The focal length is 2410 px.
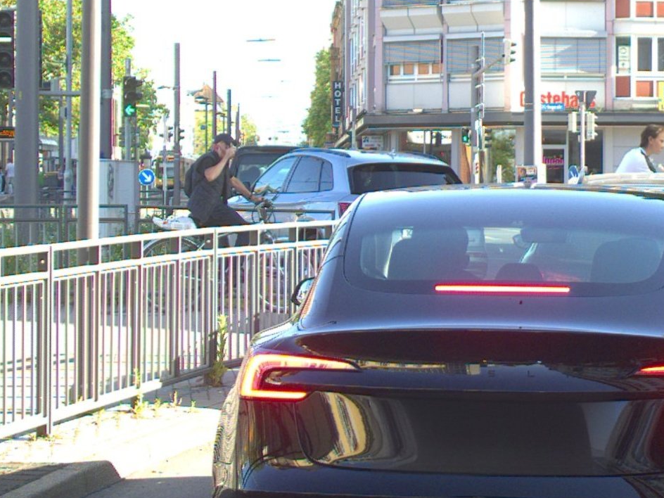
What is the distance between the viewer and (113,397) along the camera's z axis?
1250 cm

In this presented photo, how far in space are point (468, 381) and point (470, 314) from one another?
0.21 metres

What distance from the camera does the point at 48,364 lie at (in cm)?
1154

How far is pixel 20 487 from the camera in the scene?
10.4 meters

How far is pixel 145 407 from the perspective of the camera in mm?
13595

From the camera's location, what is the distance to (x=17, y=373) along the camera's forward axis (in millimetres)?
11096

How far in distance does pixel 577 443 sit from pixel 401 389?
522 mm

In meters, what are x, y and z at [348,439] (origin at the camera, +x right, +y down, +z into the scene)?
(0.05, 0.54, 6.93)

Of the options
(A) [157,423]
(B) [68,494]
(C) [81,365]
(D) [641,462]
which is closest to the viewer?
(D) [641,462]

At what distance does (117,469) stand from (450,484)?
171 inches

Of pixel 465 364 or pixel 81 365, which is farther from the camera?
pixel 81 365

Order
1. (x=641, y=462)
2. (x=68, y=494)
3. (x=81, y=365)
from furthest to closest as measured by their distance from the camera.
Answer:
(x=81, y=365), (x=68, y=494), (x=641, y=462)

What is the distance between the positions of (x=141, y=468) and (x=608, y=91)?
6574 cm

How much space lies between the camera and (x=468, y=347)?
6855 millimetres

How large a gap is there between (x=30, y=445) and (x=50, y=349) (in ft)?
1.61

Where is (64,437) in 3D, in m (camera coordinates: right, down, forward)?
(-1.31, 0.91, 11.87)

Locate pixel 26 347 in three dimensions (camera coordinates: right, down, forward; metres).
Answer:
(-1.42, 0.46, 11.28)

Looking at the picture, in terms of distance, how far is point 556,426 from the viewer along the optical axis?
685 cm

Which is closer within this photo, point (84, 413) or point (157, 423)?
point (84, 413)

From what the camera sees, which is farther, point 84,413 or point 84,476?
point 84,413

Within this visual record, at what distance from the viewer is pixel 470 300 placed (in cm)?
723

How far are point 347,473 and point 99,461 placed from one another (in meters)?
4.52

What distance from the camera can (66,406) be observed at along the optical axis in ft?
38.7
